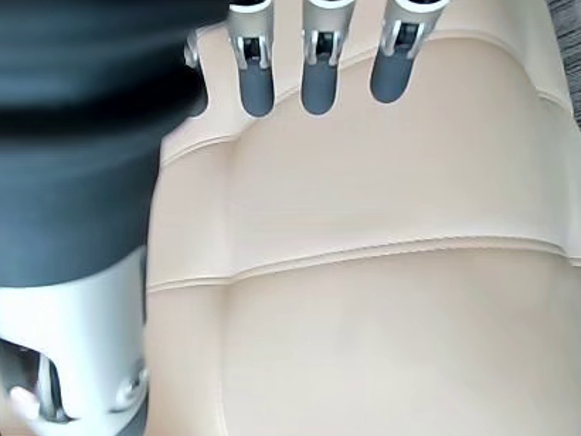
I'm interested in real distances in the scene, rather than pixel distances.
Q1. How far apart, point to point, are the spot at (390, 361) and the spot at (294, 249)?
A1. The distance is about 0.137 m.

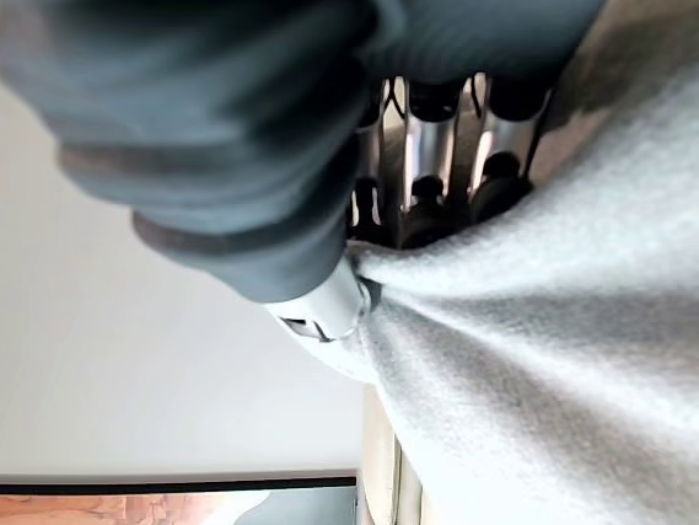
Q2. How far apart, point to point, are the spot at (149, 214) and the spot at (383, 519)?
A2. The distance is about 0.892 m.

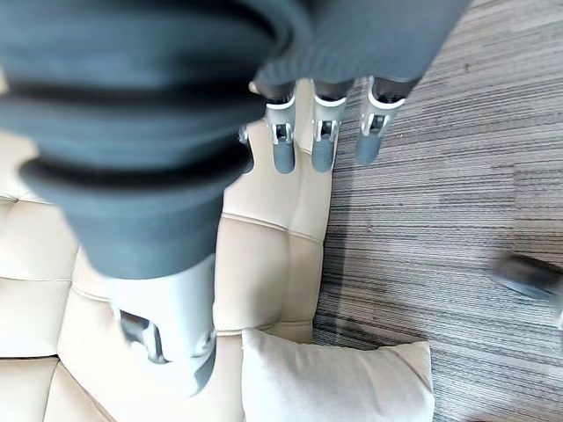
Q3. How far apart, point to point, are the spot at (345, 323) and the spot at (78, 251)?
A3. The distance is about 0.744 m.

